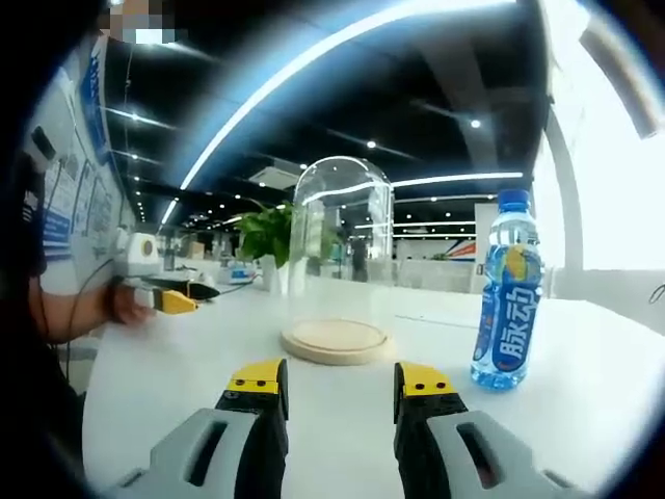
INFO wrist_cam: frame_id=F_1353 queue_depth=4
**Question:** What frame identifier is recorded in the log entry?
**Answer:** The recorded frame identifier is F_1353.

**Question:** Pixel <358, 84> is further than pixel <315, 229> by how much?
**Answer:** Approximately 5.6 feet.

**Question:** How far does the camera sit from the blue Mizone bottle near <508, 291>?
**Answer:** Approximately 0.5 feet.

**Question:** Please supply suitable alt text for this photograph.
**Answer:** A gripper faces a clear dome, a round wooden base and a bottled drink on a white table.

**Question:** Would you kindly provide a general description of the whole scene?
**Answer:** A clear dome and a round wooden base are on a white table in a bright indoor space, with a blue-labelled bottle to the right and a green plant behind. The two yellow-tipped fingers of a gripper extend into view from the bottom. A person's arm is visible at the left, and long strip lights run across the dark ceiling.

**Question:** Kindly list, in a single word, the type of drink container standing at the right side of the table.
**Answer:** Bottle

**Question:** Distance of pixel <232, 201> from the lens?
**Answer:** Approximately 15.3 feet.

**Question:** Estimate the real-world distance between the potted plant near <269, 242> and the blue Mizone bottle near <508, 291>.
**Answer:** Approximately 2.1 feet.

